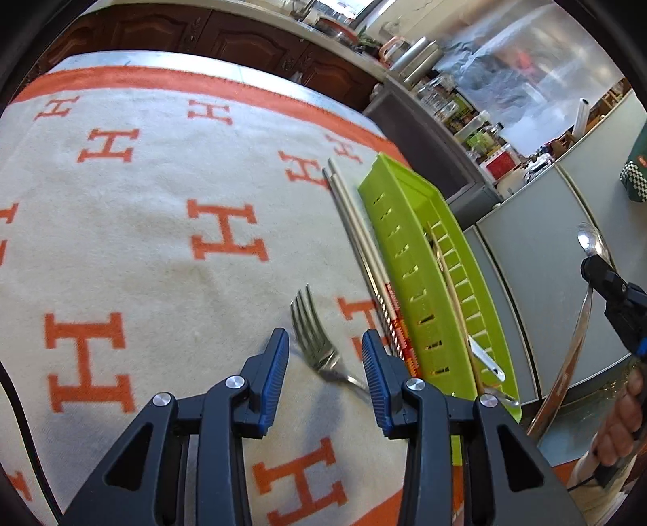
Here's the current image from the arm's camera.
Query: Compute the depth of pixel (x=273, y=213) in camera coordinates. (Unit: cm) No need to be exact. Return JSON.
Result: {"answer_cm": 17}
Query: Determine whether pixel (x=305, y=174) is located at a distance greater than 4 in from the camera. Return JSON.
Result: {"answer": true}
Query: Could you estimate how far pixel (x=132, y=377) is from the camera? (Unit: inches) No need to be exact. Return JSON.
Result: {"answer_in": 3}
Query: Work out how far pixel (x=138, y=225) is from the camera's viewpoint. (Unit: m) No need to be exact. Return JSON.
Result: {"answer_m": 0.11}
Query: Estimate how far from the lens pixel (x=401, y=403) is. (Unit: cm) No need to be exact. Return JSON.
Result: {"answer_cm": 7}
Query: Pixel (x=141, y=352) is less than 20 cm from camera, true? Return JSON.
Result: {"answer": true}
